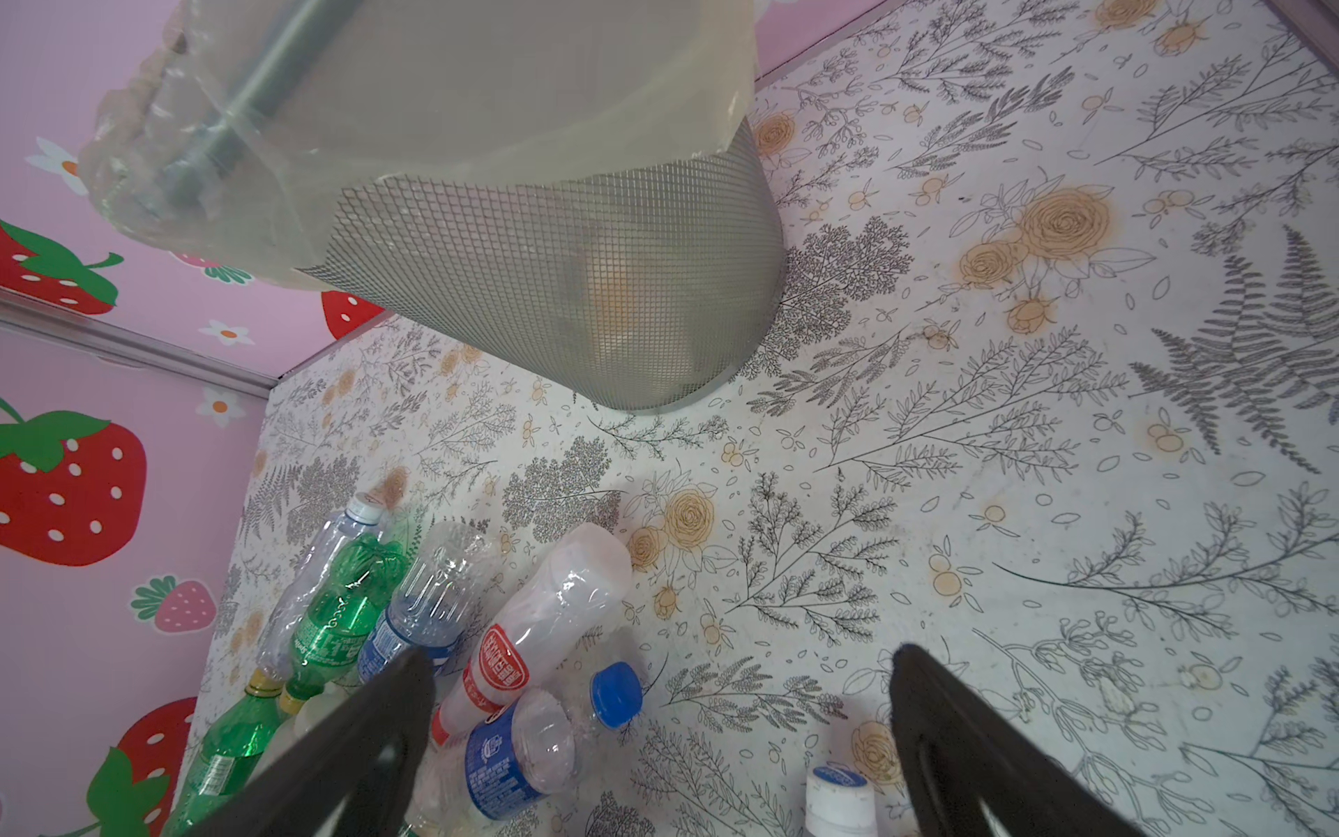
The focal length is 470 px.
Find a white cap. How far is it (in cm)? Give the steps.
Position in the image: (839, 794)
Endpoints: (806, 800), (874, 800)
Size in pixels = 874 - 806 = 68 px
True size ~ 3.0 cm
Depth = focal length * true size / size in pixels = 470 * 3.0 / 68 = 20.7 cm
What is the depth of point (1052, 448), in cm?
24.4
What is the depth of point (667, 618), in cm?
32.1
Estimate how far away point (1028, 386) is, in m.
0.26
